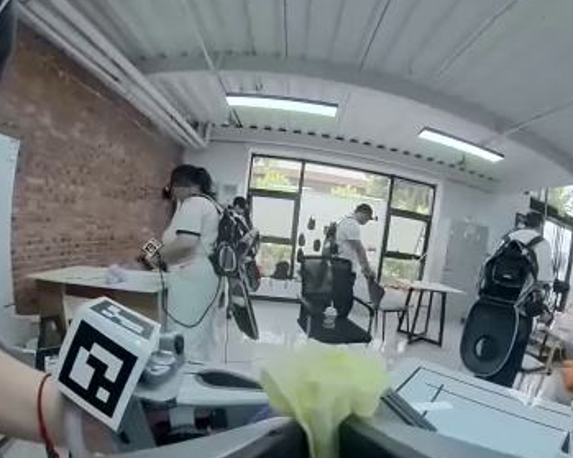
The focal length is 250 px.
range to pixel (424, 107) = 2.43m
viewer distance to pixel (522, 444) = 0.19m
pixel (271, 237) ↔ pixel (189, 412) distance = 4.37m
